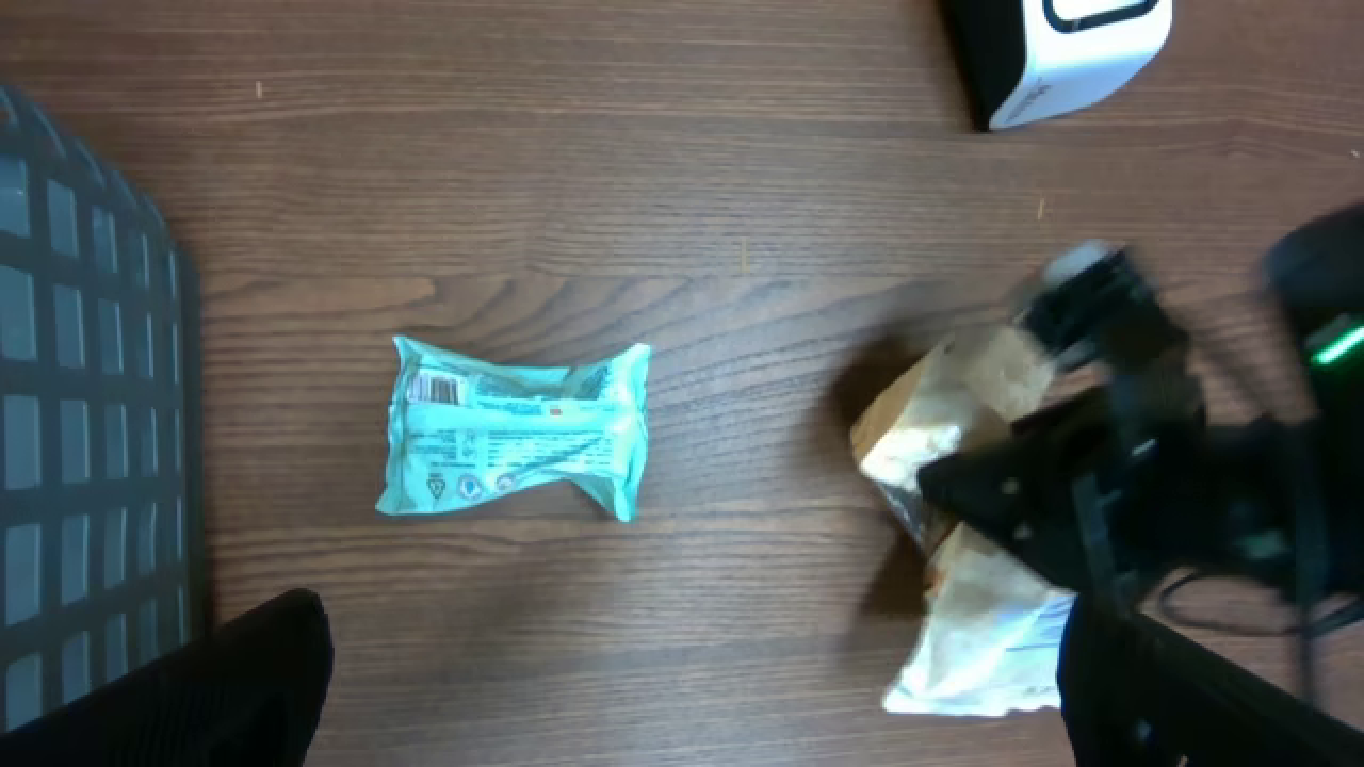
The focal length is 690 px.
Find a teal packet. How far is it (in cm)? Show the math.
Location: (499, 429)
Endpoints: (389, 425), (647, 434)
Apparent size = √((647 - 389)² + (434 - 425)²) = 258 px
Real size ≈ 12.3 cm
Depth = focal length × real size / apparent size = 690 × 12.3 / 258 = 32.9 cm
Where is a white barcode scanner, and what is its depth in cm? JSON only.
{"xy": [1049, 52], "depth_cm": 34.7}
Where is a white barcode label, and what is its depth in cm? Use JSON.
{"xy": [433, 386], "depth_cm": 32.1}
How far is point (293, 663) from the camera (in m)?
0.086
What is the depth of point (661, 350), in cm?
36.6
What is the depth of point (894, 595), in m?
0.375
